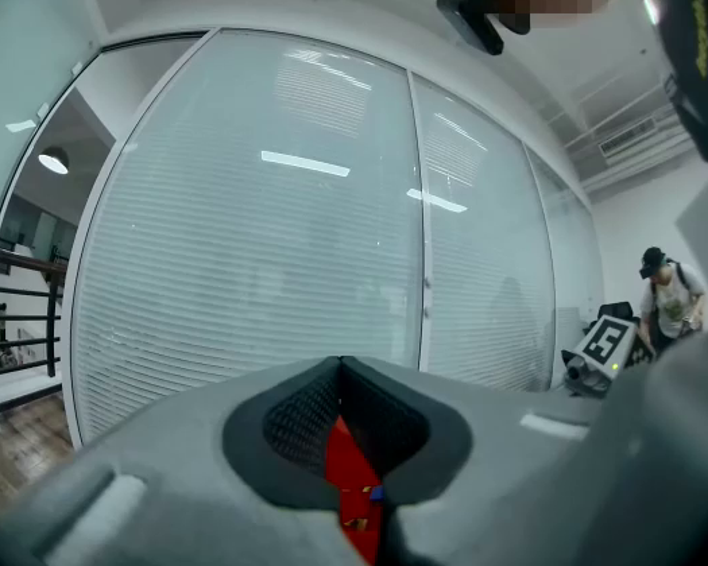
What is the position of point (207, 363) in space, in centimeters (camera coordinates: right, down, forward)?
(-36.3, 21.1, 42.6)

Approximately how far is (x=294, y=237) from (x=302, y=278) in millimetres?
113

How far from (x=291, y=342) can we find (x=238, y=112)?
752 millimetres

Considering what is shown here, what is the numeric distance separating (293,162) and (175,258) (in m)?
0.43

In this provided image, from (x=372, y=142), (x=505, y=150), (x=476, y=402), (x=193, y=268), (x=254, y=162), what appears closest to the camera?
(x=476, y=402)

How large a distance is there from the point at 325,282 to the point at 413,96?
0.99 metres

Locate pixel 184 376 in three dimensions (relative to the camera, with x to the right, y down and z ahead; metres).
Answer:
(-0.424, 0.252, 0.402)

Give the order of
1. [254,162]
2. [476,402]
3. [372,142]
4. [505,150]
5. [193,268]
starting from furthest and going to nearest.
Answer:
[505,150] → [372,142] → [254,162] → [193,268] → [476,402]

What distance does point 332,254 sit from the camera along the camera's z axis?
1.817 feet

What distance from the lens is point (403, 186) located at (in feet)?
2.14

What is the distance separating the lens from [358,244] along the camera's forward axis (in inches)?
22.89

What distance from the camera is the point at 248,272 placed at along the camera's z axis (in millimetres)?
476

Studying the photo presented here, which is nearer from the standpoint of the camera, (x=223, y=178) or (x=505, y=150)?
(x=223, y=178)

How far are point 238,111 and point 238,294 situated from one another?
60.8 centimetres

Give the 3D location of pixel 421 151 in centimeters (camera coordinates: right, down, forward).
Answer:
(27.9, -52.3, 69.6)

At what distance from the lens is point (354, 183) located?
59.1 centimetres

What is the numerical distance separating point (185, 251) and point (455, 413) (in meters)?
0.60

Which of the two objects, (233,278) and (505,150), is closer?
(233,278)

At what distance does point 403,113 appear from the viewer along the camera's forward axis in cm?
69.7

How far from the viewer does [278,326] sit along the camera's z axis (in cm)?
49.4

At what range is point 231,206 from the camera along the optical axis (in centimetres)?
46.6

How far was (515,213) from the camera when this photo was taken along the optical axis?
0.88 m
